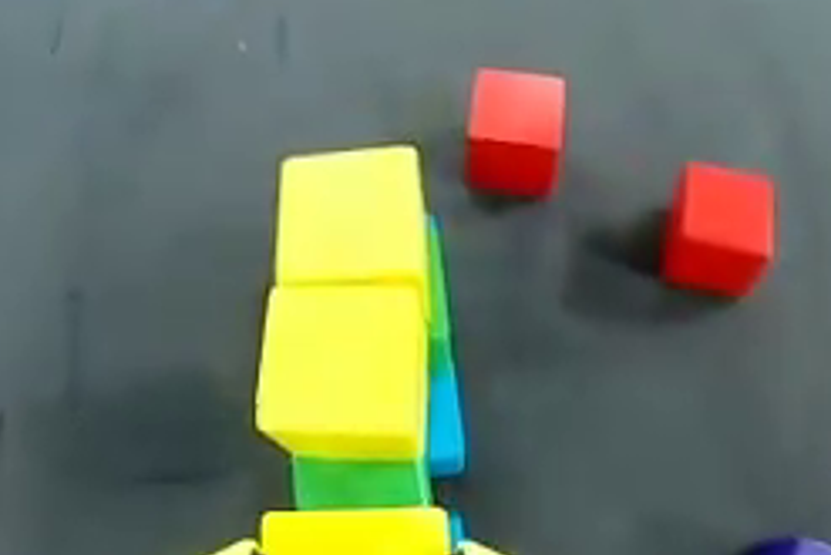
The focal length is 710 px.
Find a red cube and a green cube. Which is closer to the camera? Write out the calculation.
Red cube: at (513, 132), depth ~ 22.2 cm
Green cube: at (334, 479), depth ~ 15.3 cm
Depths: 15.3 < 22.2
Closer to the camera: green cube
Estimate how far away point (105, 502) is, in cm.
22.1
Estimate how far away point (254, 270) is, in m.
0.249
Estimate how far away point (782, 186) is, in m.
0.232
